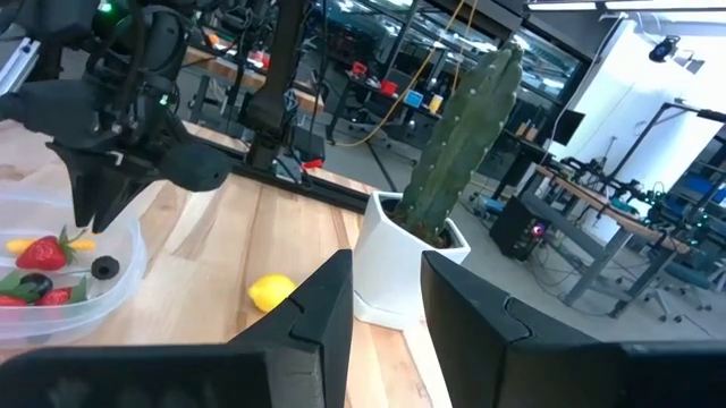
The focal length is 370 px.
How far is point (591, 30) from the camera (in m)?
4.672
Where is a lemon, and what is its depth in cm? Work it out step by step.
Position in the image: (273, 287)
Endpoints: (255, 305), (284, 276)
Apparent size = √((284 - 255)² + (305 - 276)²) = 41 px
Physical size ≈ 4.3 cm
Depth = focal length × physical size / apparent size = 370 × 4.3 / 41 = 38.8 cm
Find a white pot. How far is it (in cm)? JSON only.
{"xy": [387, 253], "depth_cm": 44.2}
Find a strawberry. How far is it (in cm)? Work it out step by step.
Position in the image: (49, 254)
Endpoints: (45, 237), (59, 268)
Apparent size = √((59 - 45)² + (268 - 237)²) = 34 px
Physical size ≈ 3.0 cm
Depth = focal length × physical size / apparent size = 370 × 3.0 / 34 = 32.6 cm
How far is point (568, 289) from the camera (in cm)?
333.7
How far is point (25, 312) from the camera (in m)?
0.255
